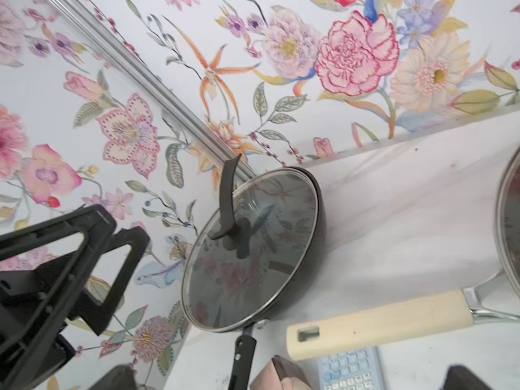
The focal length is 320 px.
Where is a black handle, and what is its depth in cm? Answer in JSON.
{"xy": [227, 184], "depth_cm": 55.6}
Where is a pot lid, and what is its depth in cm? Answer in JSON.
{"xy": [242, 265], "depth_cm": 53.5}
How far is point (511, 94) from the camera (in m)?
0.489
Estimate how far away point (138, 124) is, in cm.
73.5
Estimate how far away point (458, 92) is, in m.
0.519
